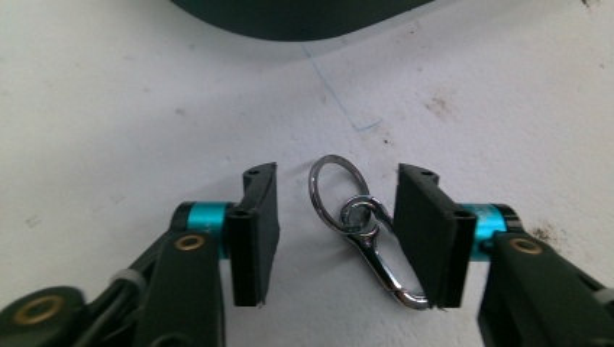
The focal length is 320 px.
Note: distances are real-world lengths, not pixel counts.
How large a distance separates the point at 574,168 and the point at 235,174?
0.156m

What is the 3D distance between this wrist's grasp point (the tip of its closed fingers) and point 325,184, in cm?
1.4

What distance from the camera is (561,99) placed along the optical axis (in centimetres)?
15.8

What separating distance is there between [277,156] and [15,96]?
4.00 inches

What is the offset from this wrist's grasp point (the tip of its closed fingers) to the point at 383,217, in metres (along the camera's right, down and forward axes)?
(0.020, 0.010, 0.011)

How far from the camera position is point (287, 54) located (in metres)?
0.141

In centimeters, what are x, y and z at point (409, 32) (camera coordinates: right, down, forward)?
(5.1, -7.0, 15.5)

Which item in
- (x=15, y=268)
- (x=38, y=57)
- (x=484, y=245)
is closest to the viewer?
(x=484, y=245)

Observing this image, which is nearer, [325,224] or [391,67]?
[325,224]

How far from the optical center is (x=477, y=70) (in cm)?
15.5

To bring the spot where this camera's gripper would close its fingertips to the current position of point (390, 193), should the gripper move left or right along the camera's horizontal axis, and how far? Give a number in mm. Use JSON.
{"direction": "right", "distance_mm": 25}

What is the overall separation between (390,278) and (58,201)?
122 millimetres

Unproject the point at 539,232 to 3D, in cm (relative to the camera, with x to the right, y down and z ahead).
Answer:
(10.1, 2.6, 13.5)

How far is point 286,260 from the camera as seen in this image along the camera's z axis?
0.116 metres

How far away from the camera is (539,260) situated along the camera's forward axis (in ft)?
0.206

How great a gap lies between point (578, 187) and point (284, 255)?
0.457 feet

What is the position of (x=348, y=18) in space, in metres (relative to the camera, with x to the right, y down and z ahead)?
(0.018, -0.069, 0.139)

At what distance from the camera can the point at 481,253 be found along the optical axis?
0.076 m

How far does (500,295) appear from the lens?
0.065 metres

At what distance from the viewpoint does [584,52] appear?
0.170 m

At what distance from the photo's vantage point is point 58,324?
49mm

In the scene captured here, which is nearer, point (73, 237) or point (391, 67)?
point (73, 237)

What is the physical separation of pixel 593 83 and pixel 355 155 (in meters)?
0.140

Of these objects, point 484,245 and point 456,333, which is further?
point 456,333

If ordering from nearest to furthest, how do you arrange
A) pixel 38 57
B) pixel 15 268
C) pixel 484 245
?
pixel 484 245
pixel 15 268
pixel 38 57

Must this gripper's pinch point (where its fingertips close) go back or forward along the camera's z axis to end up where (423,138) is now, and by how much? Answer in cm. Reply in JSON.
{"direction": "forward", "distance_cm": 2.6}

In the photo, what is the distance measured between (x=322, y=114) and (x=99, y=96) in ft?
0.294
